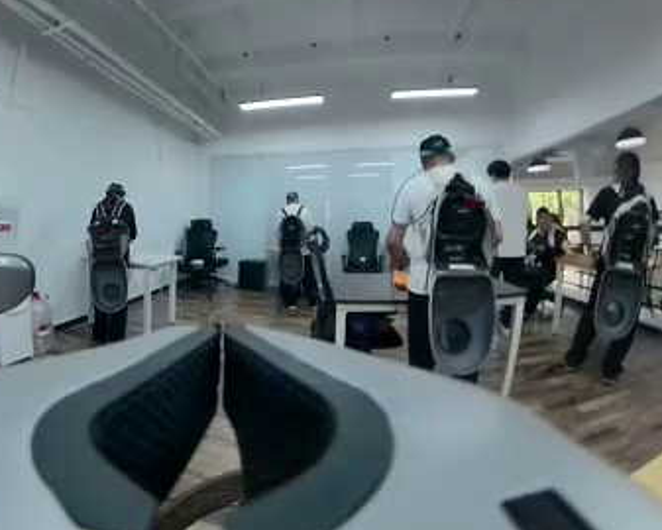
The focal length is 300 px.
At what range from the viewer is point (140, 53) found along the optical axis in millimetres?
2466

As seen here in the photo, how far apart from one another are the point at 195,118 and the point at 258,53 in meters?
1.494

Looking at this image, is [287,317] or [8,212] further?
[287,317]

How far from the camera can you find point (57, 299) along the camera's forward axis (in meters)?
2.156

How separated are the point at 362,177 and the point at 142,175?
143.66 inches

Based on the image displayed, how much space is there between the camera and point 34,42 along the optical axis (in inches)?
47.93

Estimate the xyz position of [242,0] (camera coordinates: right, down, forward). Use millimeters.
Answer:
(-797, -2920, 2354)

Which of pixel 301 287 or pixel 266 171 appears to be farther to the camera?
pixel 266 171

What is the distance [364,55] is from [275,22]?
1.475 m

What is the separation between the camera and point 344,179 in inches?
204.12

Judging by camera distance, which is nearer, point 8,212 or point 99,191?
point 8,212

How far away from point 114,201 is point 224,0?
262.4 cm

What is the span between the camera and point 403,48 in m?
3.836

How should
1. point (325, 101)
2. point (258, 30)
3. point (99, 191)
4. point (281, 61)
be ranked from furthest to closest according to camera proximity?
1. point (325, 101)
2. point (281, 61)
3. point (258, 30)
4. point (99, 191)

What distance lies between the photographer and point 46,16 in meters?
0.998

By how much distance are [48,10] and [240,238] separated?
4.511 m

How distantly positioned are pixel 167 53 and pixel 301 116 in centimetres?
271.2

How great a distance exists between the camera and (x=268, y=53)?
3777 mm

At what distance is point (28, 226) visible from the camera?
1701mm

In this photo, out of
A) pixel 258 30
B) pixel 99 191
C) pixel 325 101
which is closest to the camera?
pixel 99 191

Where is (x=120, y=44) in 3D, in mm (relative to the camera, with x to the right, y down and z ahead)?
(-2254, -2435, 2104)

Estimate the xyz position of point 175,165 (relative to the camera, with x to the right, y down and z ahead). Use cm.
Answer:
(-243.9, -152.5, 408.0)

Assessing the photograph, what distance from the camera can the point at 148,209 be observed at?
3510 mm
